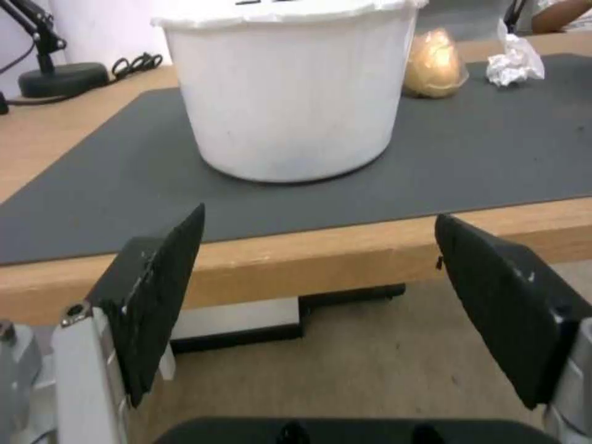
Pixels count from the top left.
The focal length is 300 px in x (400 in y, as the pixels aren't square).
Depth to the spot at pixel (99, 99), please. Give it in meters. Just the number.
0.516
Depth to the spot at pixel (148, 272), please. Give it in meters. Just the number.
0.088
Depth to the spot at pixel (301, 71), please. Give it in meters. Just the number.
0.203
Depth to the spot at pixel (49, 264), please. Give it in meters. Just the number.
0.190
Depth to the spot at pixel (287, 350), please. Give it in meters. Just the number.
1.100
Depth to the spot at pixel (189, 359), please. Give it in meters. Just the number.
1.097
